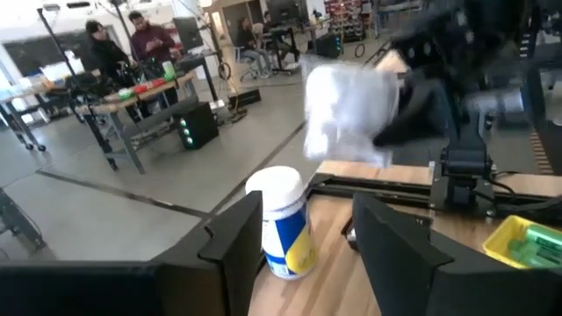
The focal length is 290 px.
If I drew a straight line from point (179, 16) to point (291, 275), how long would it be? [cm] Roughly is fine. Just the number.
576
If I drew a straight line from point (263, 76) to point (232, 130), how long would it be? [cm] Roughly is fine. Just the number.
211
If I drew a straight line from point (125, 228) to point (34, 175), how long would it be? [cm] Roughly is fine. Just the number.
335
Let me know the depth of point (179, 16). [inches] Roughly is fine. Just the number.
204
